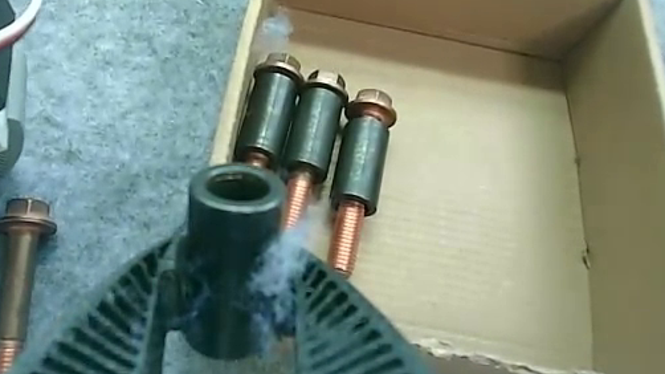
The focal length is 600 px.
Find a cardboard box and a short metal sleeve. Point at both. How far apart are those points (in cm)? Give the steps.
Cardboard box: at (517, 248), depth ~ 23.0 cm
Short metal sleeve: at (358, 178), depth ~ 21.8 cm
Gap across the image ~ 6.9 cm
Depth gap = 23.0 - 21.8 = 1.2 cm
Distance = sqrt(gap across the image**2 + depth gap**2) = sqrt(6.9**2 + 1.2**2) = 7.0 cm
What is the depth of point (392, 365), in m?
0.091
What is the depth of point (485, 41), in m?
0.274
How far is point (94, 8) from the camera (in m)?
0.262
